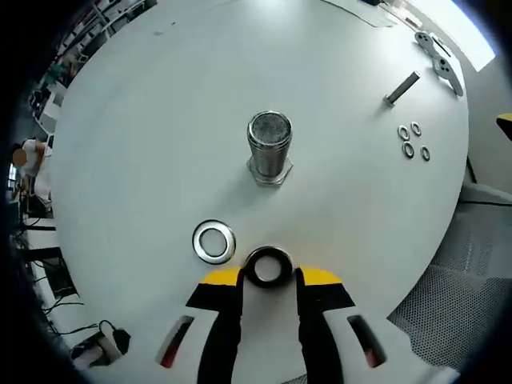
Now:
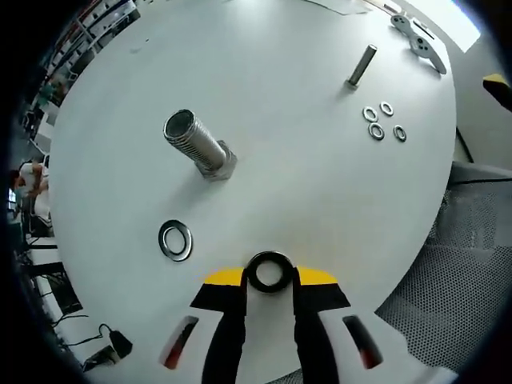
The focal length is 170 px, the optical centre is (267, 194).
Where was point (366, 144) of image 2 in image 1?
[398, 161]
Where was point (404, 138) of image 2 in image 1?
[428, 157]
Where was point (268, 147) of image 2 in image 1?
[319, 155]
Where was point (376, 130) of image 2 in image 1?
[408, 148]
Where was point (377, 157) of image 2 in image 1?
[407, 174]
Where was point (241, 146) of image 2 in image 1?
[293, 150]
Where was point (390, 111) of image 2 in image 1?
[419, 131]
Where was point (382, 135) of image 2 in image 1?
[412, 154]
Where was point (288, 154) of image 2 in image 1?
[337, 163]
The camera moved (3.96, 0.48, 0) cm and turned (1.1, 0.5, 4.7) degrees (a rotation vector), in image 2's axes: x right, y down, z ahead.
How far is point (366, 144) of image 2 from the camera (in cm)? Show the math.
In image 1: (398, 161)
Lens distortion: too large to triangulate
Depth ≈ 13.7 cm
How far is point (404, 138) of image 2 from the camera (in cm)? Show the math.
In image 1: (428, 157)
Lens distortion: too large to triangulate
Depth ≈ 13.7 cm
